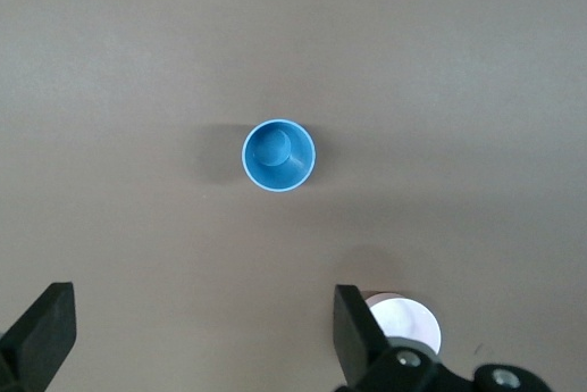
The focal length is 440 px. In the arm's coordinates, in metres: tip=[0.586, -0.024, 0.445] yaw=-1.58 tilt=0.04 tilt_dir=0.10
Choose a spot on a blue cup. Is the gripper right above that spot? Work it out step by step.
Blue cup: pixel (279, 151)
Going straight down, the gripper lands at: (226, 173)
Gap right in the image ≈ 0.073 m
Gap up in the image ≈ 0.030 m
Image right, in the arm's axes = (cos(yaw), sin(yaw)) = (cos(-1.58), sin(-1.58)) = (-0.009, -1.000)
Image up, in the arm's axes = (-sin(yaw), cos(yaw)) = (1.000, -0.009)
Move = gap right × image right + gap up × image up = 0.073 × (-0.009, -1.000) + 0.030 × (1.000, -0.009) = (0.029, -0.073) m
Goal = tip + move = (0.586, -0.024) + (0.029, -0.073) = (0.615, -0.097) m
Distance to move = √(0.029² + (-0.073)²) = 0.079 m
Lined up (within 0.02 m)? 0.079 ≥ 0.02, so no
